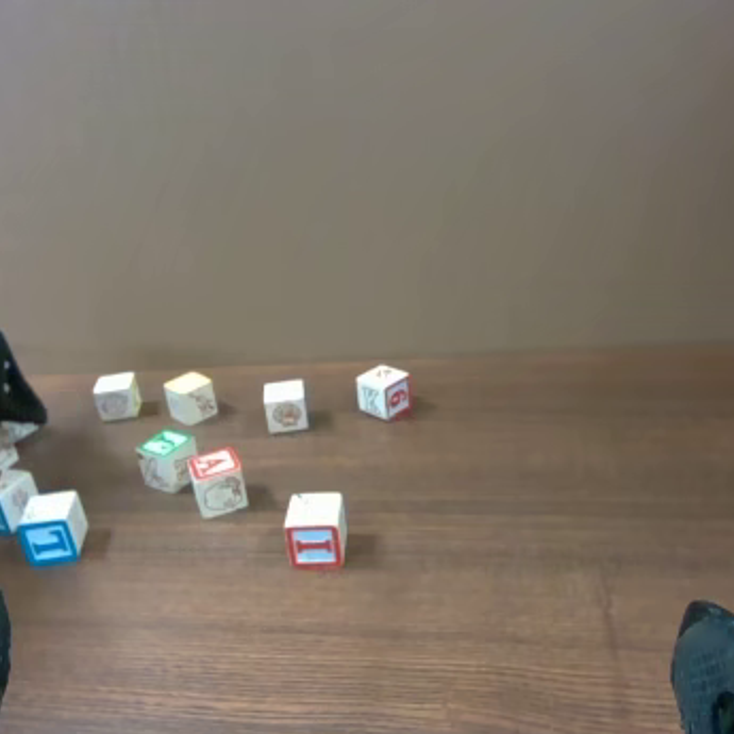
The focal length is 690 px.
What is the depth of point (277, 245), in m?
0.60
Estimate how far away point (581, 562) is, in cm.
36.6
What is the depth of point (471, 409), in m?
0.53
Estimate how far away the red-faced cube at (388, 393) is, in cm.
53.4
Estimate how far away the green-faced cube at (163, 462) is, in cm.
47.2
